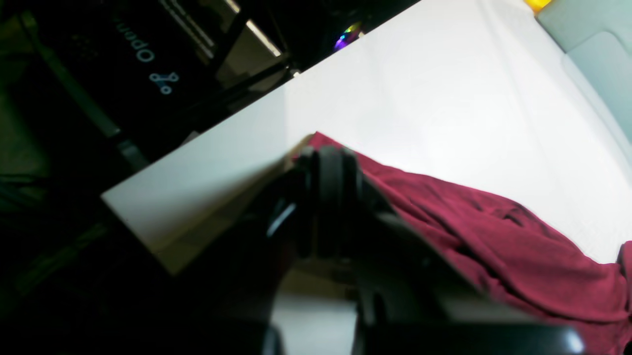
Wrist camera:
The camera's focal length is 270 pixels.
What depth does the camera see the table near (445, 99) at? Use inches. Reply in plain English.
Close to 15.5 inches.

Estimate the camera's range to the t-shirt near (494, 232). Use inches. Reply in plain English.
Close to 12.1 inches.

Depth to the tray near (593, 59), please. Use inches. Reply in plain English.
The camera is 21.3 inches from the tray near (593, 59).

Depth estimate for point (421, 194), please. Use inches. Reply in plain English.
Estimated at 11.7 inches.

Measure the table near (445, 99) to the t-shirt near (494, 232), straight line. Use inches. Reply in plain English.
Estimated: 7.9 inches.

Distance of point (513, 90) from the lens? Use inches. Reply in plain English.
Point (513, 90) sits about 18.0 inches away.

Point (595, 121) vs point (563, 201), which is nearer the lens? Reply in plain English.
Point (563, 201) is nearer.

